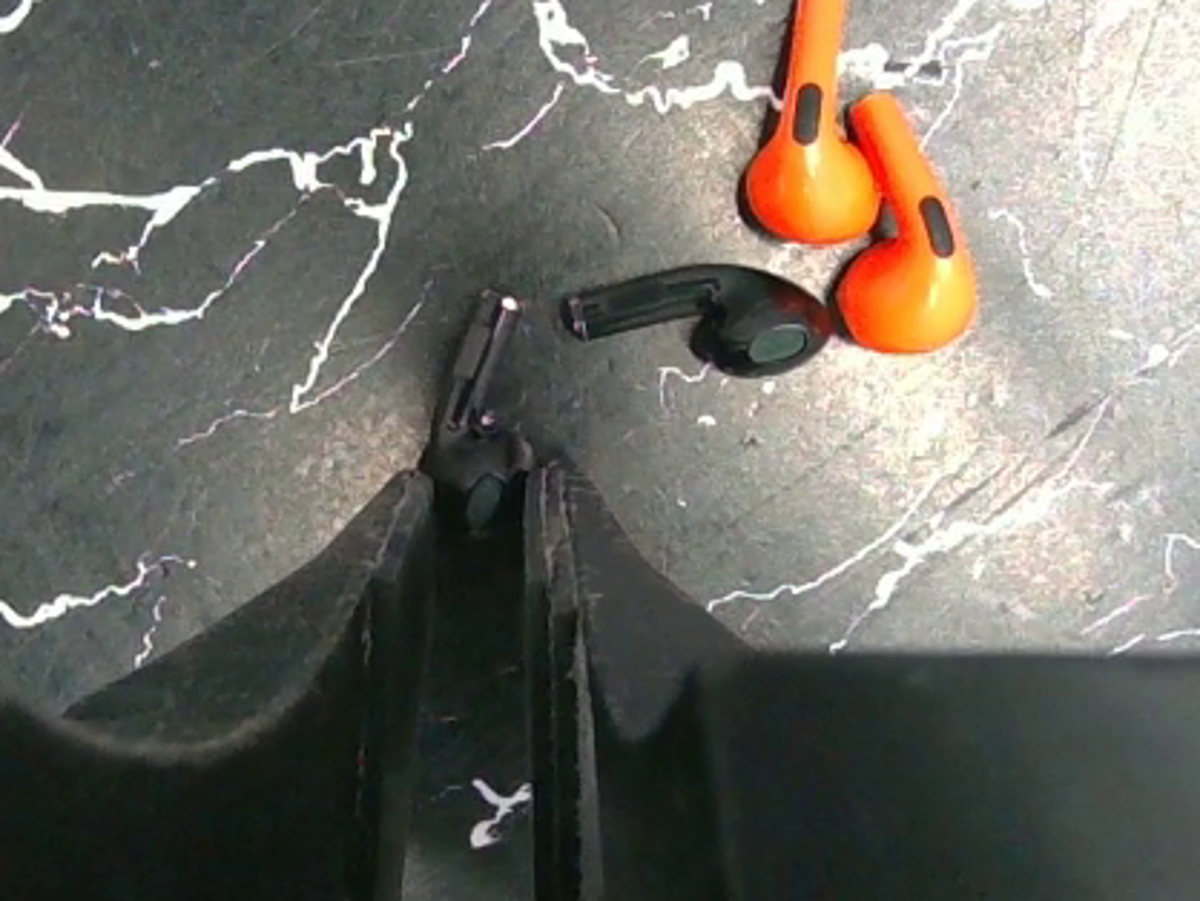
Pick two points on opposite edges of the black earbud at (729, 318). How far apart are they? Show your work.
True span ~ 3.0 cm
Opposite edges: (597, 287), (826, 341)
Span in the image = sqrt((826 - 597)**2 + (341 - 287)**2) = 235 px
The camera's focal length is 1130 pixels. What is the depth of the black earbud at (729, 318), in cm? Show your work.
Depth = focal length * true span / span in the image = 1130 * 3.0 / 235 = 14.4 cm
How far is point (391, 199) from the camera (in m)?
0.152
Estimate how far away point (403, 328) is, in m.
0.153
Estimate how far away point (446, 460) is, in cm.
15.1
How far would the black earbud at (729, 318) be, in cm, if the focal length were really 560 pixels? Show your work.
Depth = focal length * true span / span in the image = 560 * 3.0 / 235 = 7.1 cm
